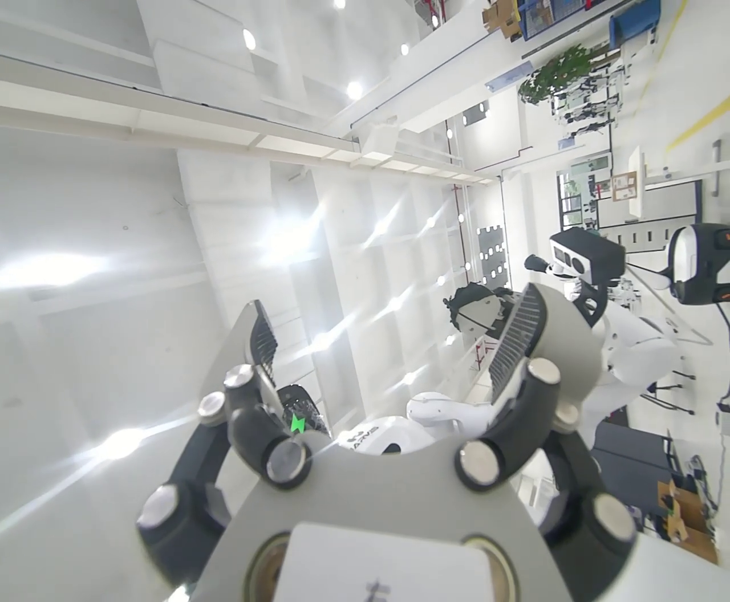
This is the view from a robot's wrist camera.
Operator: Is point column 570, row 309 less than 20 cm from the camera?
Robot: Yep.
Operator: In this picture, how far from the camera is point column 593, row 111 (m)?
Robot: About 5.071 m.
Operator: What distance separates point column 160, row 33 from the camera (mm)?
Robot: About 2328 mm.
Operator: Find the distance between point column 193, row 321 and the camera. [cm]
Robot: About 299.8 cm.
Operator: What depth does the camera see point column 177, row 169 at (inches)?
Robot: About 114.7 in.
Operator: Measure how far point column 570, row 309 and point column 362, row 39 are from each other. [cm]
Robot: About 692.0 cm.
